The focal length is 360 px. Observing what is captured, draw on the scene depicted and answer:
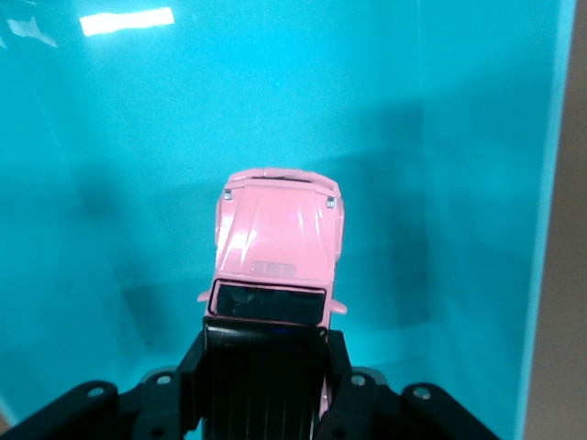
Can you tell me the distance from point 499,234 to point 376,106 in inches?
3.80

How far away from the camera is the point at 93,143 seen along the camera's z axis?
210 millimetres

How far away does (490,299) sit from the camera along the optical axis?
17.3 centimetres

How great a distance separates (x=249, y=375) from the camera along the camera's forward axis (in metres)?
0.130

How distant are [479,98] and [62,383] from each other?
26.1 cm

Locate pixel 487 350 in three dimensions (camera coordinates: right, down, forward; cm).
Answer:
(10.1, 6.8, 18.5)

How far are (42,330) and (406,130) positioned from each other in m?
0.233

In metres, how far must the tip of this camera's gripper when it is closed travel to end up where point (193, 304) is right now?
0.109

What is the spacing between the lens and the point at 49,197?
205 millimetres

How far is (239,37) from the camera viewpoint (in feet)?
0.625

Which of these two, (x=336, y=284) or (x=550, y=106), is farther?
(x=336, y=284)

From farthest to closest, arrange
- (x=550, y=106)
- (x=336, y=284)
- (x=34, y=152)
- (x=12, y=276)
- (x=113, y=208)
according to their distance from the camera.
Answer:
(x=336, y=284) → (x=113, y=208) → (x=34, y=152) → (x=12, y=276) → (x=550, y=106)

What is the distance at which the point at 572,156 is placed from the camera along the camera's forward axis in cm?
21.8

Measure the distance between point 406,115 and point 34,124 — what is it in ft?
0.698

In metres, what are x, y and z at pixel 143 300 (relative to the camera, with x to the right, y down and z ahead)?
(-0.108, 0.056, 0.251)

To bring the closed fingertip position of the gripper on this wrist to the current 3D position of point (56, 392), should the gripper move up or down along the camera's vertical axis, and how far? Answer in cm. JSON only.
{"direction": "down", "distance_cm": 3.5}

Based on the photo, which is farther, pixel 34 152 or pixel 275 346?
pixel 34 152

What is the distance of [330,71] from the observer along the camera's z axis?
0.649ft

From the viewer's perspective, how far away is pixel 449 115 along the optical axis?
0.179 m

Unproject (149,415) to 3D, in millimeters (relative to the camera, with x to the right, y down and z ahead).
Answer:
(-38, 51, 93)

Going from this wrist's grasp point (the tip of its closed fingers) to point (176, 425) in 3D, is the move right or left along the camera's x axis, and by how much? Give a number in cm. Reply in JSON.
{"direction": "left", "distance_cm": 1.9}

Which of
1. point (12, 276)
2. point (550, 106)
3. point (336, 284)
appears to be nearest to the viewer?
point (550, 106)

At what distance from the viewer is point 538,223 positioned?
0.131 metres

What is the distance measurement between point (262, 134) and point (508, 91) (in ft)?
0.413

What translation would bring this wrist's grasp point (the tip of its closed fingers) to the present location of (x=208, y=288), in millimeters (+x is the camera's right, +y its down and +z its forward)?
(-50, -13, 85)

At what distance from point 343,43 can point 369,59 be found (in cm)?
1.6

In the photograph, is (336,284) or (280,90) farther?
(336,284)
